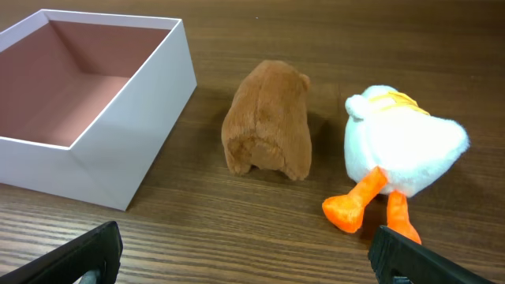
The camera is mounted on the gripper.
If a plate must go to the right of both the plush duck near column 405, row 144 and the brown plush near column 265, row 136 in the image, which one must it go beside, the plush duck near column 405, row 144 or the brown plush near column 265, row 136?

the plush duck

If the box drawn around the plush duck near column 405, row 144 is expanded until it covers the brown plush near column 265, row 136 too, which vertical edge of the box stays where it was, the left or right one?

right

